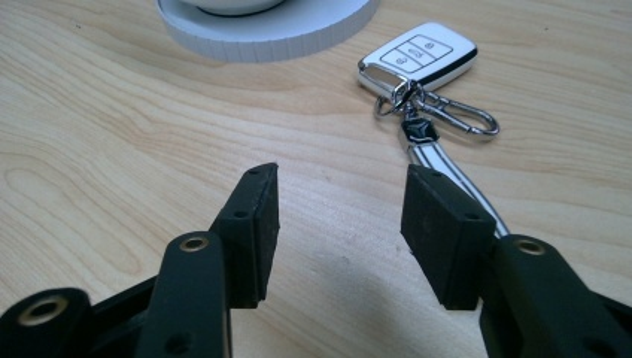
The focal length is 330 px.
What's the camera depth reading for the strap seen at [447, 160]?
5.8 inches

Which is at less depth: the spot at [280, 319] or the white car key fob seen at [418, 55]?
the spot at [280, 319]

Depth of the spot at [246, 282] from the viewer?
3.0 inches

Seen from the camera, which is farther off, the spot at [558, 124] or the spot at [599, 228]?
the spot at [558, 124]

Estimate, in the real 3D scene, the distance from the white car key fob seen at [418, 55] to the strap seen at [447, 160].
2.7 inches

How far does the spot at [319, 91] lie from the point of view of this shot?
7.5 inches

